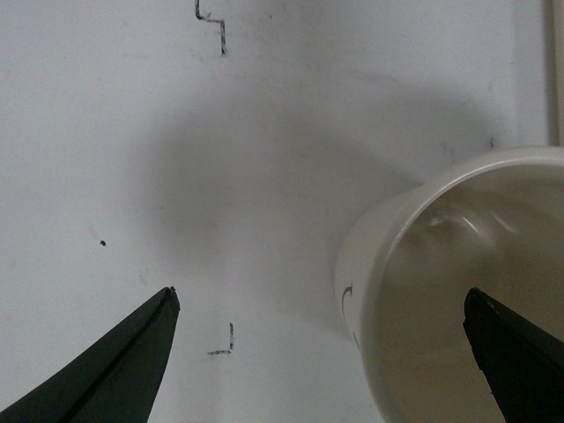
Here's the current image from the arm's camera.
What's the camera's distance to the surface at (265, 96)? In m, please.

0.18

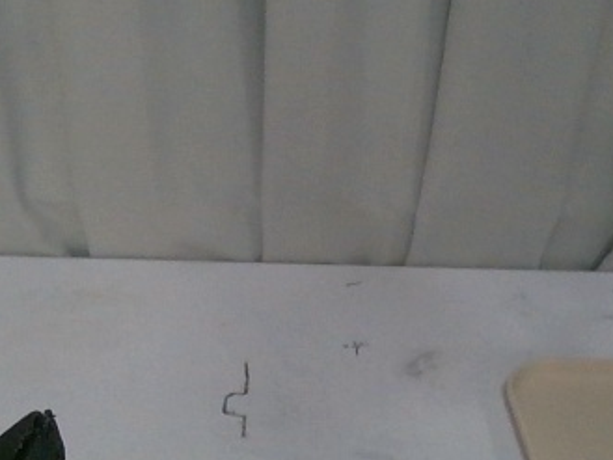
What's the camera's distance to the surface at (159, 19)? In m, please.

0.49

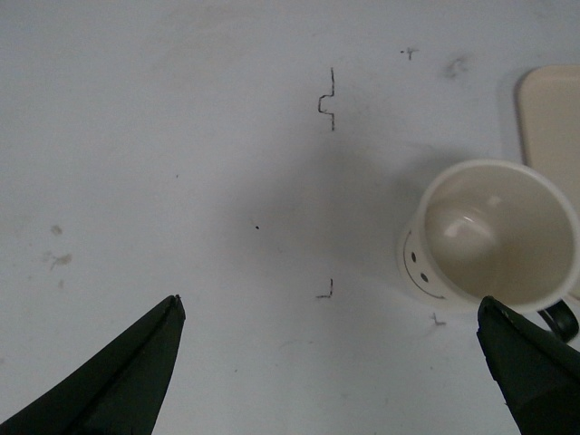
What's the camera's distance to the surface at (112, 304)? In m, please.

0.30

